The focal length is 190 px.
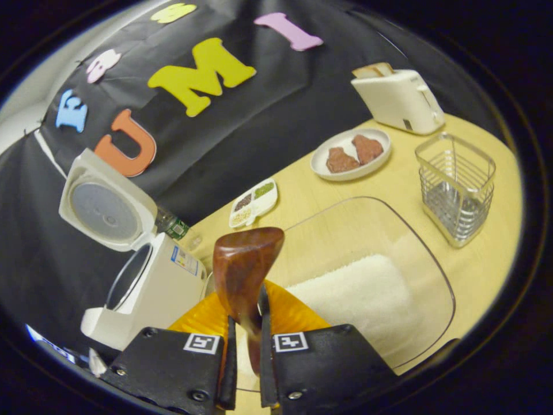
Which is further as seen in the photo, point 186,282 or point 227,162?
point 227,162

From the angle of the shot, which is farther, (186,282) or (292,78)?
(292,78)

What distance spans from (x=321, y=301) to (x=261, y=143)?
679 mm

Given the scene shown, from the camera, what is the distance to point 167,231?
18.89 inches

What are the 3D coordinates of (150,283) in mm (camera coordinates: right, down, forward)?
(-179, 129, 202)

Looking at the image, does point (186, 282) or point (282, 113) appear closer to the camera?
point (186, 282)

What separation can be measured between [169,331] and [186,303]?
0.238 metres

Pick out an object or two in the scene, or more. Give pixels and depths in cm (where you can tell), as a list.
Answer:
- clear rounded tray (440, 288)
- wire chopstick holder (454, 187)
- wooden spoon (246, 271): 7.7 cm

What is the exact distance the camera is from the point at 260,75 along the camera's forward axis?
0.541 meters

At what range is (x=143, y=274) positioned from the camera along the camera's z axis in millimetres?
212

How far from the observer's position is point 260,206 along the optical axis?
0.486 meters

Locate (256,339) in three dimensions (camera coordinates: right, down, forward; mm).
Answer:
(-9, 99, 92)

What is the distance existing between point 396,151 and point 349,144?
0.147 m

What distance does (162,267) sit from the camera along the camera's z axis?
23.9 cm

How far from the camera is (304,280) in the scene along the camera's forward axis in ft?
0.772

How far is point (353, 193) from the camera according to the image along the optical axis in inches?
12.91

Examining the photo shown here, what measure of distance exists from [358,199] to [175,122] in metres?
0.719

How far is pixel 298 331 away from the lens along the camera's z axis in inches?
2.97
